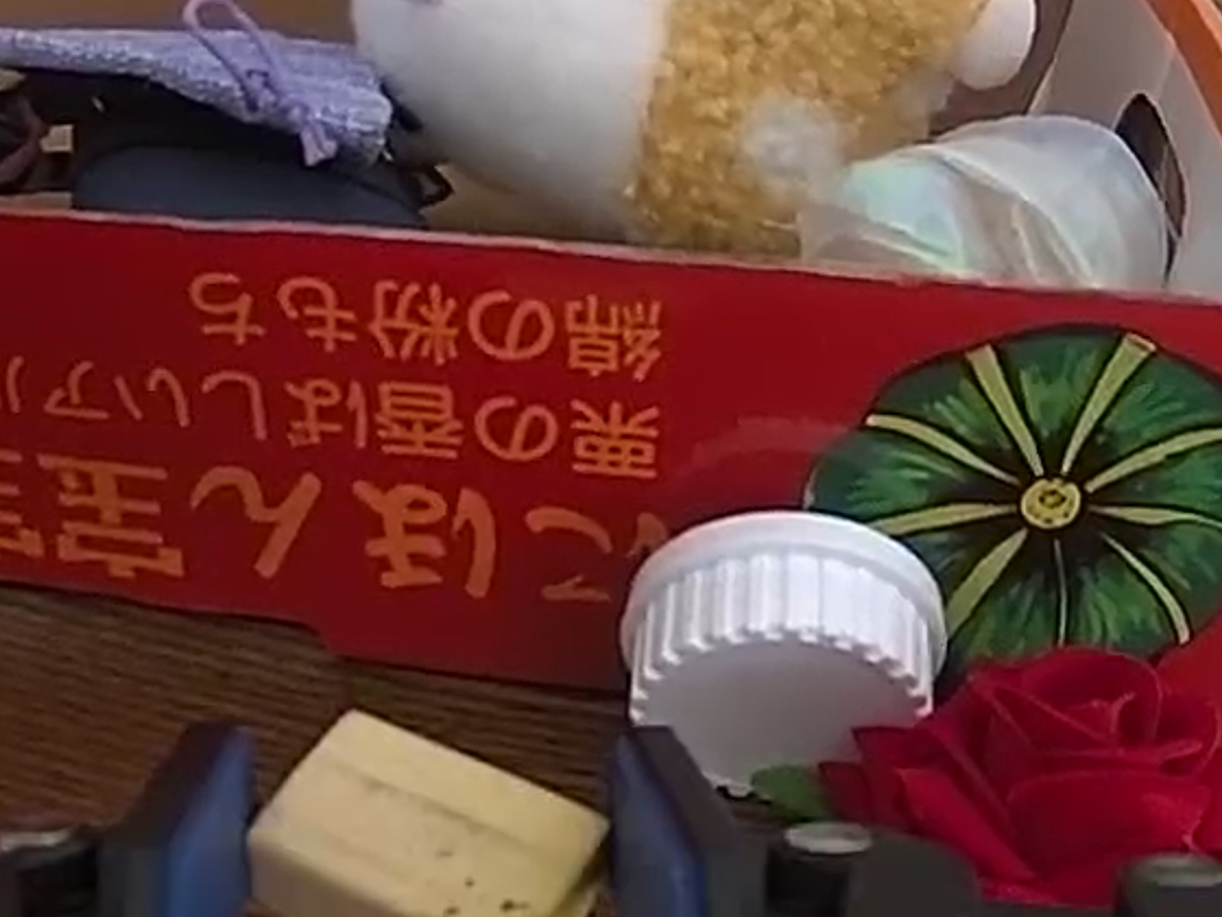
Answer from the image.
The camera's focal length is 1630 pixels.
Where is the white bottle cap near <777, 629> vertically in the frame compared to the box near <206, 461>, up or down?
Down

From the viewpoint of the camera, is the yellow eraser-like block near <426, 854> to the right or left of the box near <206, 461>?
Right

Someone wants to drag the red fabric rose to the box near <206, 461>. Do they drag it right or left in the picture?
Left

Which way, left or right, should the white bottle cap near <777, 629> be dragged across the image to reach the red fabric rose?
Right

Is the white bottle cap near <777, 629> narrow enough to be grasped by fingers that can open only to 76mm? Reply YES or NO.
YES

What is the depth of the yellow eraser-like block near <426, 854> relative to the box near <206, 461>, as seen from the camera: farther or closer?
Closer

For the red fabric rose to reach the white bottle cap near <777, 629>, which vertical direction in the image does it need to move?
Up

